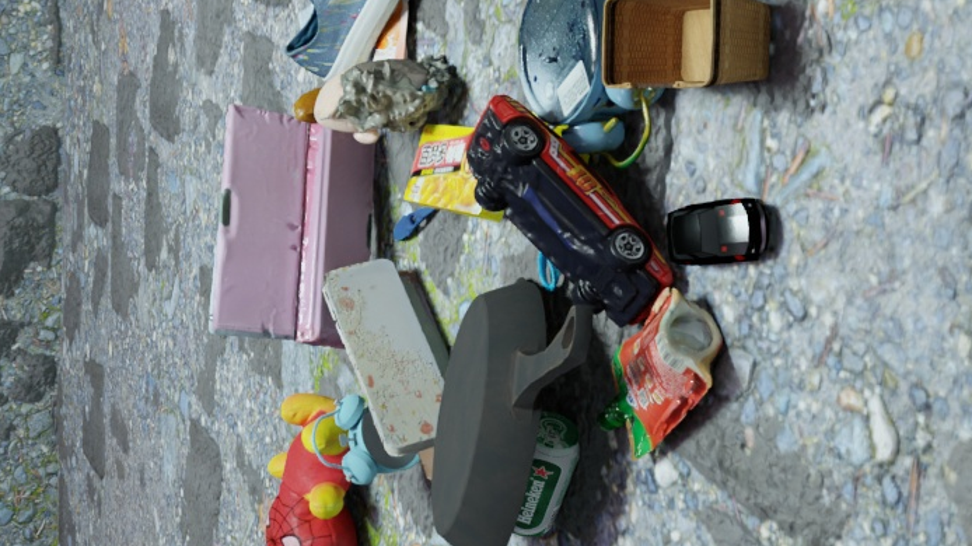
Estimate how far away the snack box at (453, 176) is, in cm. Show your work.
Edges: (425, 126), (499, 220)
True span ≈ 10.7 cm
Span in pixels = sqrt((499 - 425)^2 + (220 - 126)^2) = 120 px
Focal length ≈ 1290 px
Distance = focal length * true span / span in pixels = 1290 * 10.7 / 120 = 115.0 cm
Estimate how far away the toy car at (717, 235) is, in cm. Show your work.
Edges: (665, 235), (770, 226)
True span ≈ 6.9 cm
Span in pixels = sqrt((770 - 665)^2 + (235 - 226)^2) = 105 px
Distance = focal length * true span / span in pixels = 1290 * 6.9 / 105 = 84.8 cm
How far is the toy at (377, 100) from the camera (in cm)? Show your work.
Edges: (298, 119), (457, 74)
True span ≈ 15.5 cm
Span in pixels = sqrt((457 - 298)^2 + (119 - 74)^2) = 165 px
Distance = focal length * true span / span in pixels = 1290 * 15.5 / 165 = 121.2 cm
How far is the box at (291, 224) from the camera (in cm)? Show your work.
Edges: (288, 115), (288, 339)
True span ≈ 22.2 cm
Span in pixels = 339 - 115 = 224 px
Distance = focal length * true span / span in pixels = 1290 * 22.2 / 224 = 127.8 cm
